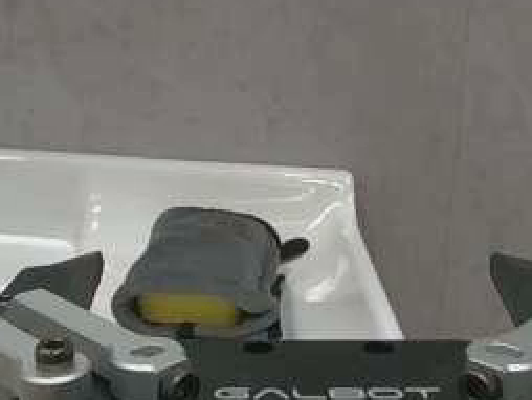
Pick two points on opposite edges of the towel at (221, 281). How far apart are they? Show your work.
Physical size ≈ 9.8 cm
Edge pixels: (141, 254), (280, 301)
Size in pixels = √((280 - 141)² + (301 - 254)²) = 147 px
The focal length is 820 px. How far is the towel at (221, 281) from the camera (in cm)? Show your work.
Distance = focal length × physical size / size in pixels = 820 × 9.8 / 147 = 54.7 cm
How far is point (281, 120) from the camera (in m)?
0.70
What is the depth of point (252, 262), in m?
0.54
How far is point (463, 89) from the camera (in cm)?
69.3
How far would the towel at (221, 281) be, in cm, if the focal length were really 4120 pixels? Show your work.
Distance = focal length × physical size / size in pixels = 4120 × 9.8 / 147 = 274.7 cm
